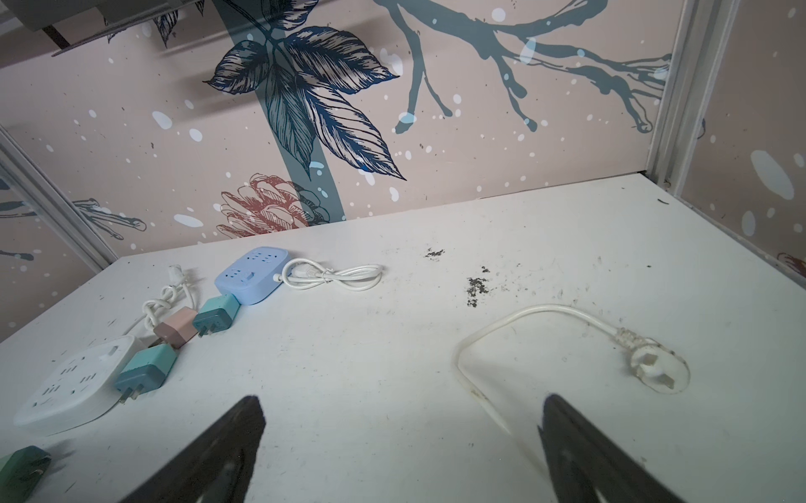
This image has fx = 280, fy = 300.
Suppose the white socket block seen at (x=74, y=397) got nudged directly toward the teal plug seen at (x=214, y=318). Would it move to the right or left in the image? Right
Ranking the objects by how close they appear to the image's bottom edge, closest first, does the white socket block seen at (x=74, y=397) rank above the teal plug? Yes
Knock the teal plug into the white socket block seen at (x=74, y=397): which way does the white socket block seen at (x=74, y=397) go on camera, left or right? Left
